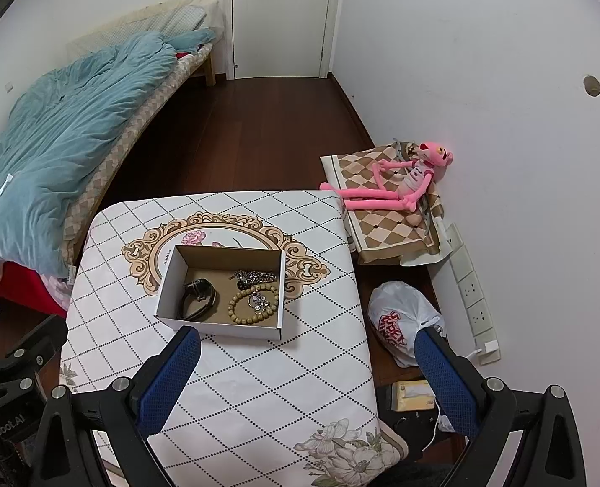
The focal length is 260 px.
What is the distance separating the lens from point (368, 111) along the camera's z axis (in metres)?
1.350

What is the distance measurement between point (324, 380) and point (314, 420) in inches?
2.51

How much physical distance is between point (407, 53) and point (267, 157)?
34.40 inches

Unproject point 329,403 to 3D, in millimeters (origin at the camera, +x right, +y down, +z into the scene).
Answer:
(41, 229, 321)

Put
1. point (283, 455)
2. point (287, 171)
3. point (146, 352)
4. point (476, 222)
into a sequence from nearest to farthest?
point (283, 455) < point (146, 352) < point (476, 222) < point (287, 171)

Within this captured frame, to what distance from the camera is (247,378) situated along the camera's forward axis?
33.6 centimetres

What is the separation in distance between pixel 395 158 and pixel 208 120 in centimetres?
126.2

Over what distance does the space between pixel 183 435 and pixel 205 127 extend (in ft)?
5.397

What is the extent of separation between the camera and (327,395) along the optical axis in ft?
1.074

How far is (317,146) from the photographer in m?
1.401

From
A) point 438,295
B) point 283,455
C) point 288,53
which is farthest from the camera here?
point 288,53

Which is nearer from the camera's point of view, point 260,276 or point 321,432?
point 321,432

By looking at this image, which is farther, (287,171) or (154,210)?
(287,171)

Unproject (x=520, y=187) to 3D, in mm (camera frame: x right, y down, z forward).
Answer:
(509, -139, 427)

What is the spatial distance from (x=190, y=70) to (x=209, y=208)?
1322 mm

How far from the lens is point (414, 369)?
737mm

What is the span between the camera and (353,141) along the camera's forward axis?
146.7 centimetres

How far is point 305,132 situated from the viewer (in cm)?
147.6

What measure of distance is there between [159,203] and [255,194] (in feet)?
0.725

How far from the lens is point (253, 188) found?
1.172 m

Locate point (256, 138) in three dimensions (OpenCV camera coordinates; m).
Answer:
(-0.257, -0.613, 1.413)

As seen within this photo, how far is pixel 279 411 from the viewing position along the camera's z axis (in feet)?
1.019

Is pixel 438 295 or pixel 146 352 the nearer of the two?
pixel 146 352
